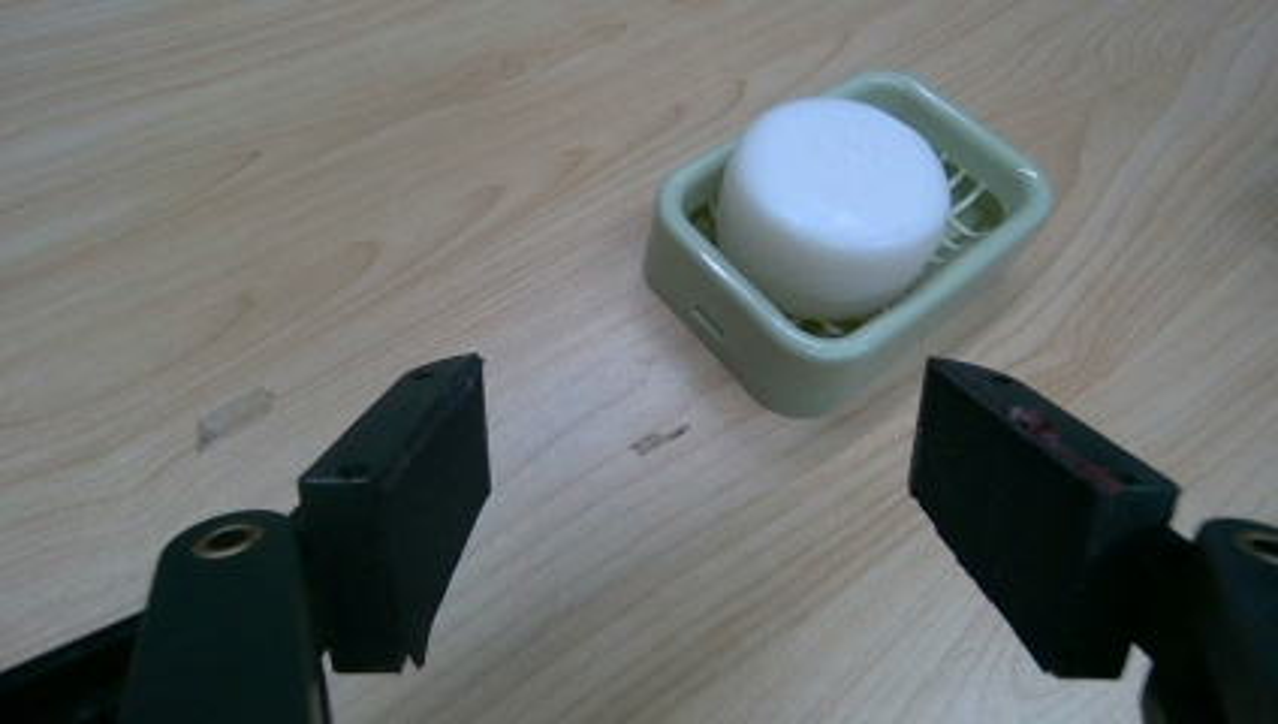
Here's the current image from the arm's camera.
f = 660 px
how wide the soap at (830,206) is?
(A) 7 cm
(B) 10 cm
(C) 21 cm
(D) 14 cm
(A)
please estimate depth for the dish at (724,309)
(A) 37 cm
(B) 19 cm
(C) 134 cm
(D) 70 cm
(B)
